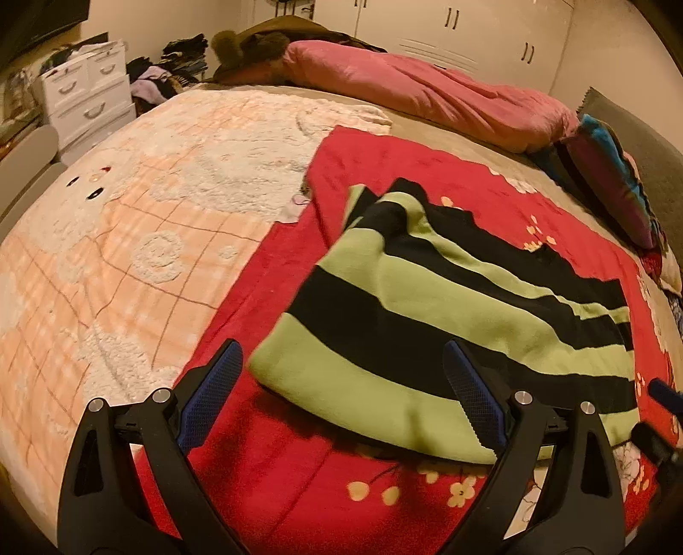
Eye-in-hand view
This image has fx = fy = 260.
Question: How far away from the viewer does the point at (305, 439) sit? Roughly is fine.
Answer: About 130 millimeters

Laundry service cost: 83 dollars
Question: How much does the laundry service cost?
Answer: The laundry service costs 83 dollars.

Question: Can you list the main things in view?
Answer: A green and black striped garment, a red floral blanket, a peach patterned bedcover, a rolled pink bedding item, a striped pillow, a white drawer unit, white cabinets and gripper fingers.

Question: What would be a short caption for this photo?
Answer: Striped garment on a bed

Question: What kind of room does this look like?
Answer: A bedroom

